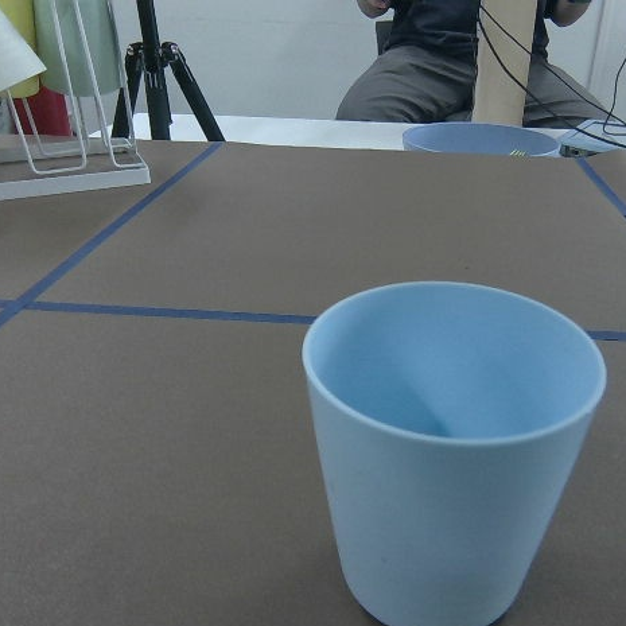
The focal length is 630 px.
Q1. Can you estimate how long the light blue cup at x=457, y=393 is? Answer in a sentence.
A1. My estimate is 10.4 cm.

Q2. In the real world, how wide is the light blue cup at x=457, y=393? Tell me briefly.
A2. Around 7.2 cm, I'd say.

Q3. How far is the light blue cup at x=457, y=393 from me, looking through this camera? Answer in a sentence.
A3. It's 20.9 cm away.

